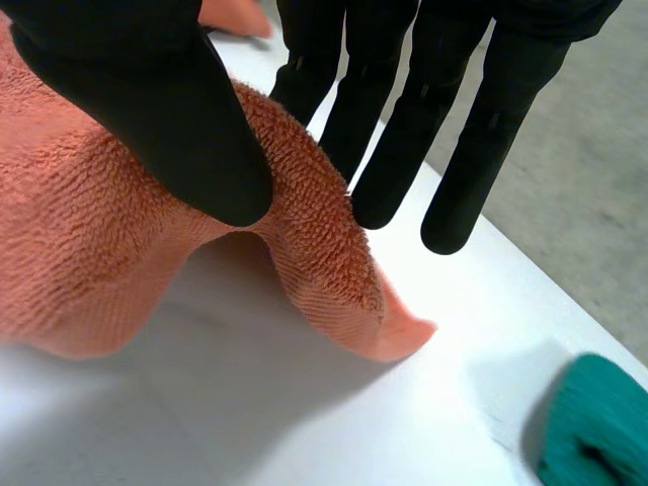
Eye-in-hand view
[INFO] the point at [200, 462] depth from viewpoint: 152 mm
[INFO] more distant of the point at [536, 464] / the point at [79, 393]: the point at [536, 464]
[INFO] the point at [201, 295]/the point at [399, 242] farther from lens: the point at [399, 242]
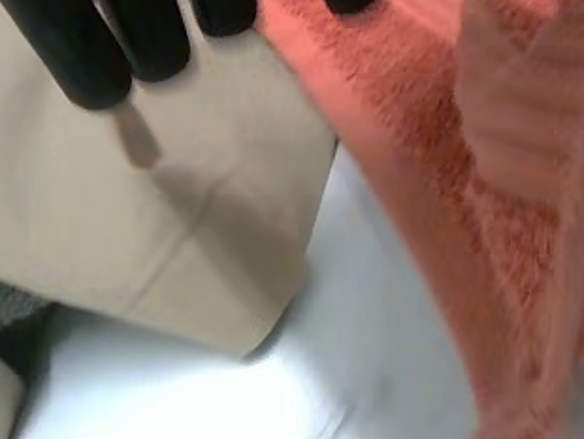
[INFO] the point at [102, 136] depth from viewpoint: 198 mm
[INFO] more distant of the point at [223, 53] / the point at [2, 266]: the point at [223, 53]
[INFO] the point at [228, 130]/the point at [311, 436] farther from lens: the point at [228, 130]
